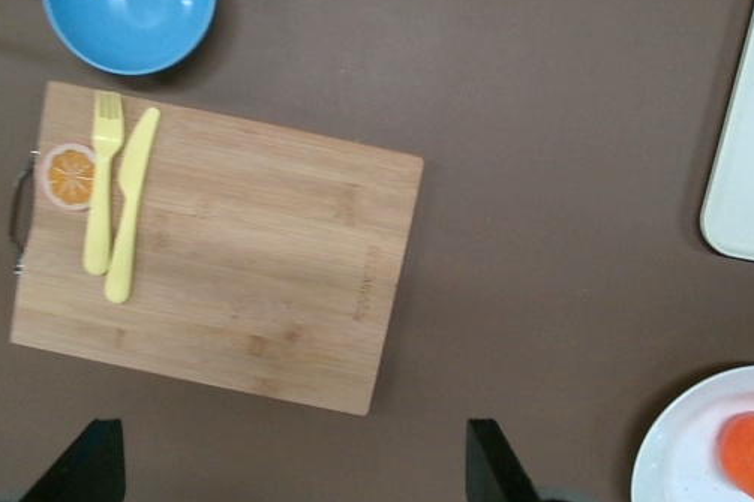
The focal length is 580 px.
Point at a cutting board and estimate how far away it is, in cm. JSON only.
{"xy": [273, 228], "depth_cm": 50.3}
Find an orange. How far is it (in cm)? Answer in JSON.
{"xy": [66, 171], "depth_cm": 49.6}
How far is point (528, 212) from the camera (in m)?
0.513
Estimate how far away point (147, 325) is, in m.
0.514
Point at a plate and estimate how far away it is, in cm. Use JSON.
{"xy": [679, 486], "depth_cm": 54.0}
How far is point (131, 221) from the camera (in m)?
0.500
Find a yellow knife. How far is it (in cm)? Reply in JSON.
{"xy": [137, 153], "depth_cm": 49.3}
